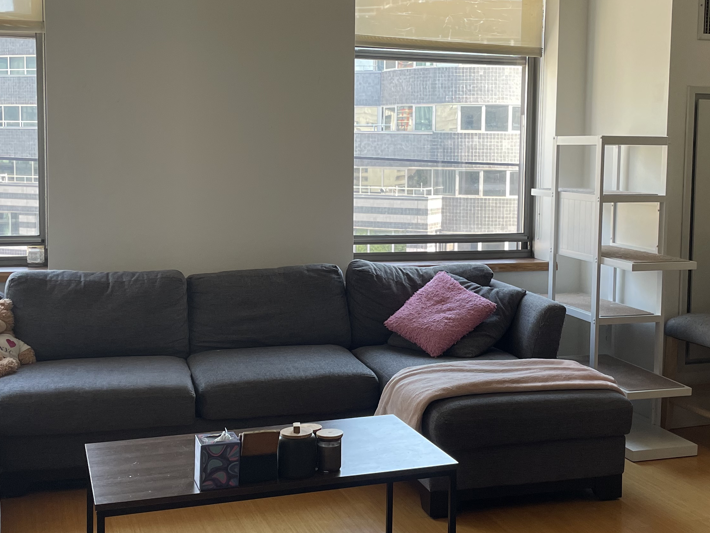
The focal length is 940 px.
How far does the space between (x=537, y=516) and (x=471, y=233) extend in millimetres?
2028

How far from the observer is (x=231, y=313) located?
449 cm

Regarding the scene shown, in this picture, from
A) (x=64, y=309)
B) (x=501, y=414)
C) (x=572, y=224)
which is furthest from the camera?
(x=572, y=224)

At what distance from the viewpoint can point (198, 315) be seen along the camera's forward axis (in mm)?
4471

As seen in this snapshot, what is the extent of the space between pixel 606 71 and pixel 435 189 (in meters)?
1.13

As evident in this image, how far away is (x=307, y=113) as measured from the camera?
15.6 feet

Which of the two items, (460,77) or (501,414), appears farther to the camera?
(460,77)

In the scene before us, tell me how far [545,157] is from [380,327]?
1465 mm

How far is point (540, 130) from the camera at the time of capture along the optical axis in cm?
529

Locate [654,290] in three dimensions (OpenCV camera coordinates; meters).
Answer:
(1.51, 0.12, 4.68)

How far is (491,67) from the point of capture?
5228mm

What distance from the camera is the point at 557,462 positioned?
12.1 feet

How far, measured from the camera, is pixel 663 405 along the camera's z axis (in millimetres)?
4654

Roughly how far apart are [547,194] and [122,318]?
2.24 m

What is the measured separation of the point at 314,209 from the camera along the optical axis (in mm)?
4831

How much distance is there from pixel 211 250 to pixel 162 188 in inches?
15.2

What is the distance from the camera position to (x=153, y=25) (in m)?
4.52

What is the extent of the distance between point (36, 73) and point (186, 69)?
71 centimetres

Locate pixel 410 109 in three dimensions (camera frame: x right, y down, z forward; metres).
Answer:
(0.31, -0.86, 5.12)

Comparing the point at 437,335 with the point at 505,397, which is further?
the point at 437,335

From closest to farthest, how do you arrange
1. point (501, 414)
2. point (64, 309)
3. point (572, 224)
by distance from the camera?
point (501, 414) < point (64, 309) < point (572, 224)

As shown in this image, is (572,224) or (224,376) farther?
(572,224)

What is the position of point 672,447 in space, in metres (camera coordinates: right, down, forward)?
(1.47, 0.84, 4.32)
